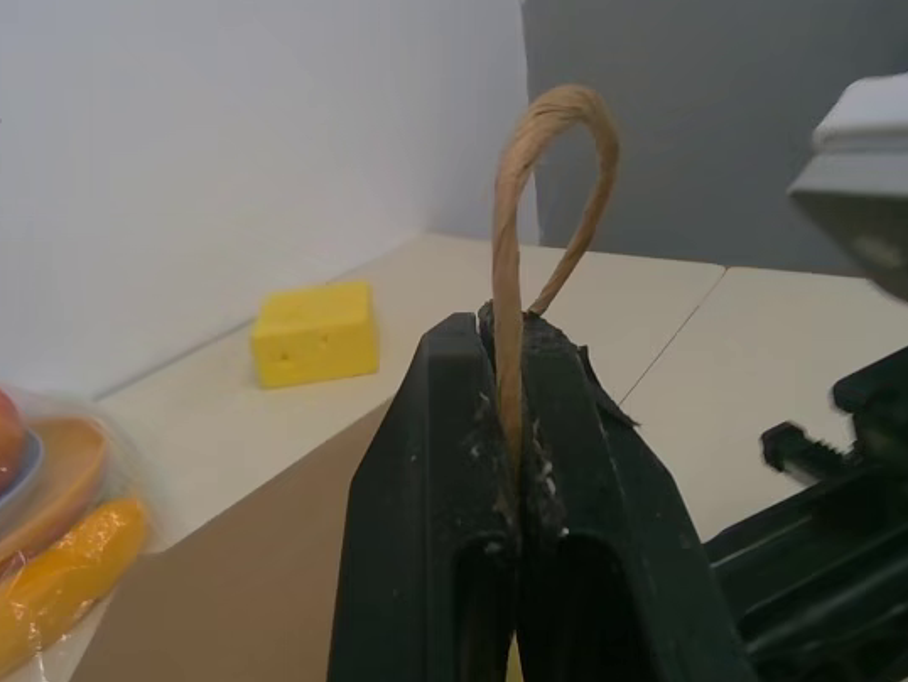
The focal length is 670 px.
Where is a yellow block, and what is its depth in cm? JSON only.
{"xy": [318, 335], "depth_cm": 54.1}
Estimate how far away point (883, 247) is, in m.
0.118
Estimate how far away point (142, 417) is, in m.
0.542
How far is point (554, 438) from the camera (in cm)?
6.4
